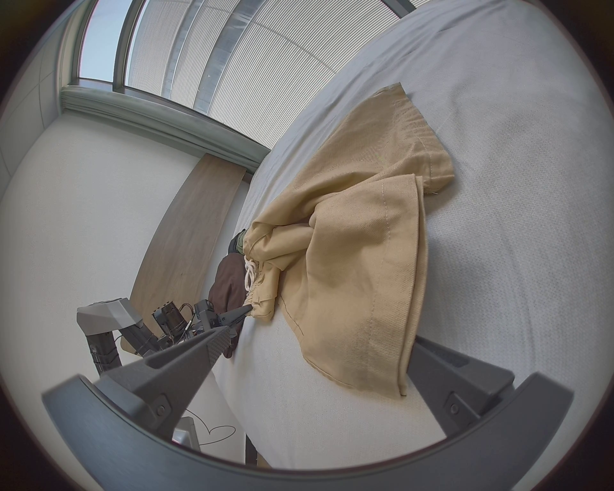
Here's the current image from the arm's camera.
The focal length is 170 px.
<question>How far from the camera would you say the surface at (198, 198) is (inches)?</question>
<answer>40.3 in</answer>
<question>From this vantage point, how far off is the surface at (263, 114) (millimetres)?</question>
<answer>1011 mm</answer>
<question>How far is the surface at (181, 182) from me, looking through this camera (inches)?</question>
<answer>40.9 in</answer>
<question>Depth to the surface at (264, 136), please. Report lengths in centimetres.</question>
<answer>116.3 cm</answer>
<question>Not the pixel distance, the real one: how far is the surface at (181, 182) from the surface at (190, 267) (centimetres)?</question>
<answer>69.2 cm</answer>
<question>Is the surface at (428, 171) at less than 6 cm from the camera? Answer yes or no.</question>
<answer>No</answer>
